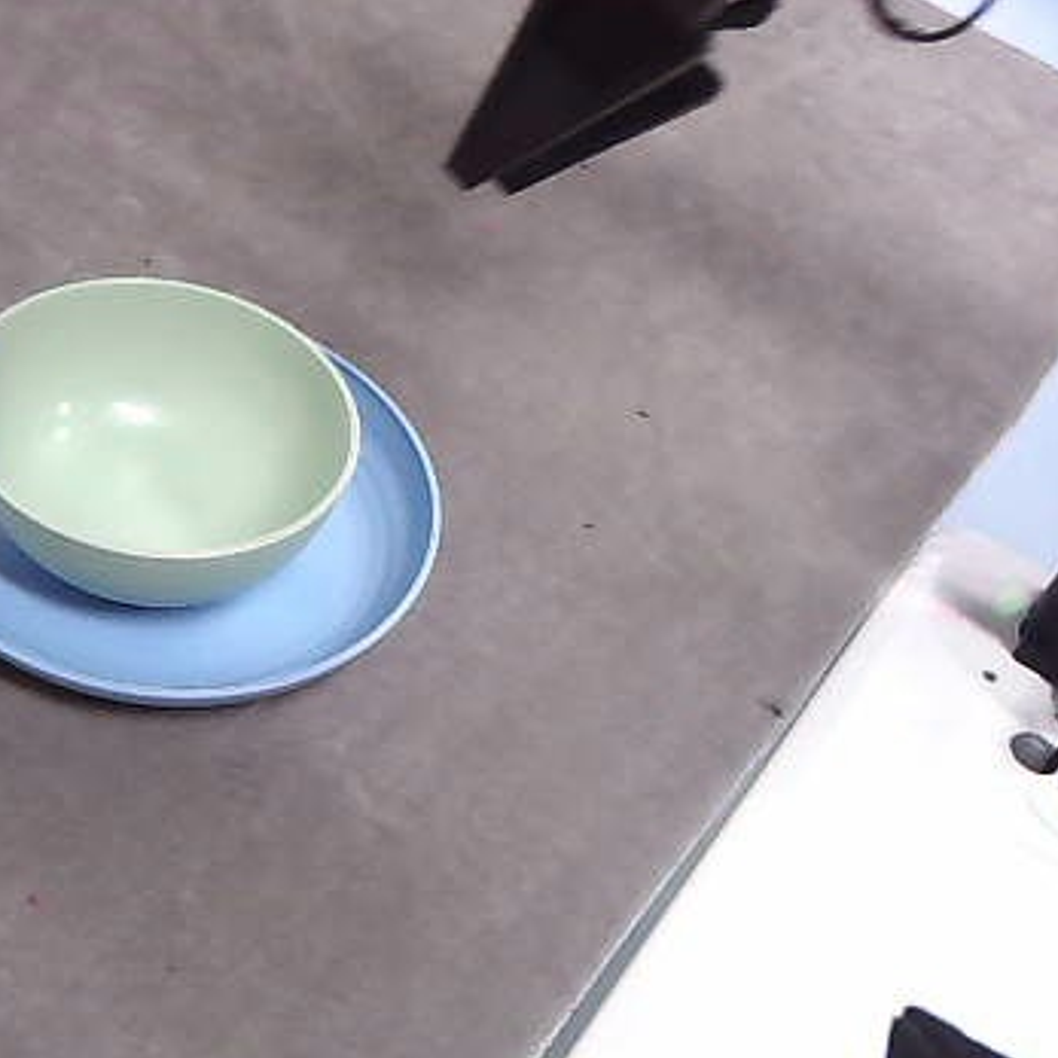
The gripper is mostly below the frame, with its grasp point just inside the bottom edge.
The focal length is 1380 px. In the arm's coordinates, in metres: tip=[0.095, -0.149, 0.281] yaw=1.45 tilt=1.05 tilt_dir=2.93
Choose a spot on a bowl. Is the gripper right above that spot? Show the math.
Bowl: pixel (150, 431)
Spot straight below the gripper: below the image
Offset right in the image ≈ -0.053 m
Offset up in the image ≈ 0.362 m
Image right, in the arm's axes = (cos(yaw), sin(yaw)) = (cos(1.45), sin(1.45)) = (0.121, 0.993)
Image up, in the arm's axes = (-sin(yaw), cos(yaw)) = (-0.993, 0.121)
Move = offset right * image right + offset up * image up = -0.053 * (0.121, 0.993) + 0.362 * (-0.993, 0.121) = (-0.366, -0.009) m
New position = tip + move = (0.095, -0.149) + (-0.366, -0.009) = (-0.271, -0.158) m
Length of the move = sqrt((-0.366)^2 + (-0.009)^2) = 0.366 m
Lined up (within 0.02 m)? 0.366 >= 0.02, so no
